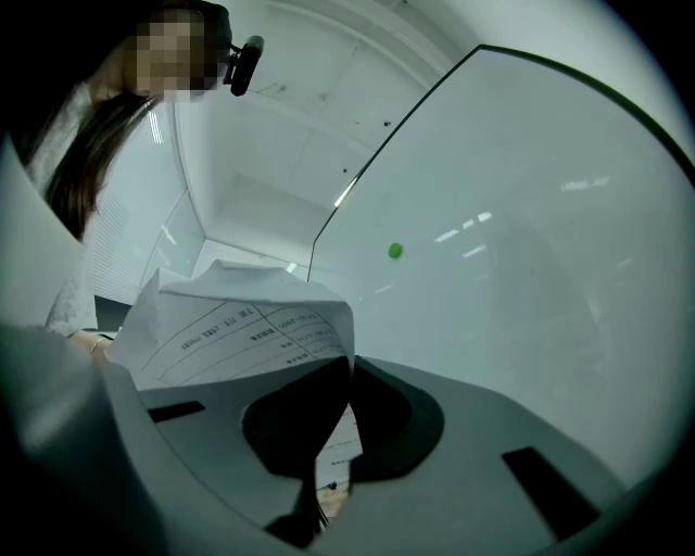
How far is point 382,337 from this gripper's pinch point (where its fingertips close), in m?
0.181

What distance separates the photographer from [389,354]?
24.1cm

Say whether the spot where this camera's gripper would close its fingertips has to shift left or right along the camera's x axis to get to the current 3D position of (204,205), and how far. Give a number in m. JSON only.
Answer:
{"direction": "left", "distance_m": 2.271}

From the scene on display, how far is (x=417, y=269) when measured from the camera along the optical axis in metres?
0.242

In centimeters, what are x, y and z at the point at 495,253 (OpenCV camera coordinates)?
(15.7, -2.5, 14.0)

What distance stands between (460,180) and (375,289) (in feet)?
0.799

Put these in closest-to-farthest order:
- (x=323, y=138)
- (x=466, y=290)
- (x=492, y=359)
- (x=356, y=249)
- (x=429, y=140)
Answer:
(x=492, y=359) → (x=466, y=290) → (x=429, y=140) → (x=356, y=249) → (x=323, y=138)

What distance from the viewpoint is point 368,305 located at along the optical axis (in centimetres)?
33.4

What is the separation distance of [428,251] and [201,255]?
340.5 centimetres

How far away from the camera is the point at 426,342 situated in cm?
19.2

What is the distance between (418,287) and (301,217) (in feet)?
11.369

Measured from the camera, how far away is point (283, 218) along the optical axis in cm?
309.0

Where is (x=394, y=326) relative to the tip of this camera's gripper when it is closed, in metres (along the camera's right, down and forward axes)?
(0.080, 0.026, 0.144)

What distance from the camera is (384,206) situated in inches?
14.92

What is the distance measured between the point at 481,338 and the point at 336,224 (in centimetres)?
69.9

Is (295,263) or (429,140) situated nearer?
(429,140)

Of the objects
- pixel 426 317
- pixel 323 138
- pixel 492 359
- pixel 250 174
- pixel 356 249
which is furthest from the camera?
pixel 250 174

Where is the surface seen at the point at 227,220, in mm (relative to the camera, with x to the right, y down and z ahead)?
(-2262, -1037, 2561)

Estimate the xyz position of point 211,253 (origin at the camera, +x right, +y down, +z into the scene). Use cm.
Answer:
(-243.3, -40.8, 238.5)

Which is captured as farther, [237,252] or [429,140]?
[237,252]

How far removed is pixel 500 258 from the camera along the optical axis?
0.135 m

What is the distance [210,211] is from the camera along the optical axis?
220.7cm

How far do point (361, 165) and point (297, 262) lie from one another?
2.116 meters

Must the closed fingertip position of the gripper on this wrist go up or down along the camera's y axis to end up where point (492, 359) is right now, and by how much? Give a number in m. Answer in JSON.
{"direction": "down", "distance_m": 0.027}

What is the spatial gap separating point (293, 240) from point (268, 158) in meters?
1.592

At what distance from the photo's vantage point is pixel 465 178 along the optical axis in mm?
189

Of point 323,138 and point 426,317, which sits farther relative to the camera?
point 323,138
